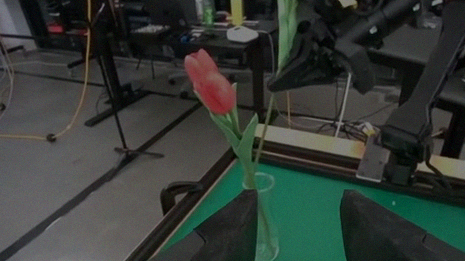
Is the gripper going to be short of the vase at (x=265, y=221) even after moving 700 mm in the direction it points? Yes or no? no
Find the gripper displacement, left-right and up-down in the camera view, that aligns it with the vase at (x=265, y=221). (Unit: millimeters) left by 18; down by 217
